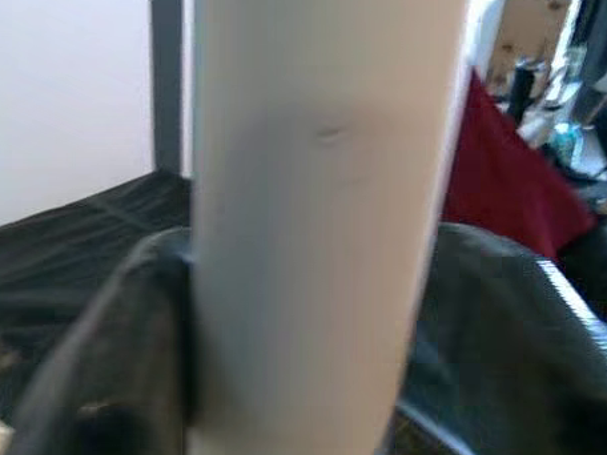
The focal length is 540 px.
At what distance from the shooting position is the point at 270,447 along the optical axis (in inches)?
3.03

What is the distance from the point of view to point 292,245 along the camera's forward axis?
0.066 m

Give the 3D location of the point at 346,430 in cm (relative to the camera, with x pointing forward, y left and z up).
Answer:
(7.6, -0.6, -2.8)

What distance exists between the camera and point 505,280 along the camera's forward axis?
75mm

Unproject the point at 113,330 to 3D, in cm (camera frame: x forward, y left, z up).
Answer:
(6.7, 2.4, -1.3)

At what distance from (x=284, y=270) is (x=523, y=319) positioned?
30 millimetres

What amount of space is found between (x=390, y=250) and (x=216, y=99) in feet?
0.092

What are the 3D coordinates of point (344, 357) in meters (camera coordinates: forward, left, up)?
(0.071, -0.005, -0.017)

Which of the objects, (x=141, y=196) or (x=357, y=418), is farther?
(x=141, y=196)

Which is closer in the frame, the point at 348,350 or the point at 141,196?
the point at 348,350

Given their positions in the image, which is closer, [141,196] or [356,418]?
[356,418]

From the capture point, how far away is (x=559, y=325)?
0.068 m

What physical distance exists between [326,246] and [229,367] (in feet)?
0.075

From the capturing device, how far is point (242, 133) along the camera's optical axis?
0.064 m

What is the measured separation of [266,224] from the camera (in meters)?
0.066

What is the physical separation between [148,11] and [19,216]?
1.182 feet

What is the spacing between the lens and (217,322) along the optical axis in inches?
2.87

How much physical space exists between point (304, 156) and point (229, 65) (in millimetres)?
14

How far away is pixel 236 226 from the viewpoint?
0.067 meters

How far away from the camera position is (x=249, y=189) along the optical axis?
0.065 meters
